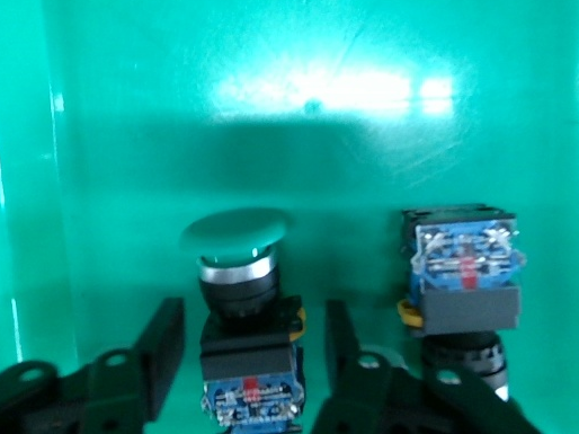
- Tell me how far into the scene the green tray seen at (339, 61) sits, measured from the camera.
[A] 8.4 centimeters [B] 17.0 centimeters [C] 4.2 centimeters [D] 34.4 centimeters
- [B] 17.0 centimeters
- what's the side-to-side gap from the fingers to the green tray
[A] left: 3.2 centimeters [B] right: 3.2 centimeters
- [B] right: 3.2 centimeters
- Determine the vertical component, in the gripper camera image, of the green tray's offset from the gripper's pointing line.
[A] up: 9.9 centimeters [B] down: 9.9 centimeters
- [A] up: 9.9 centimeters
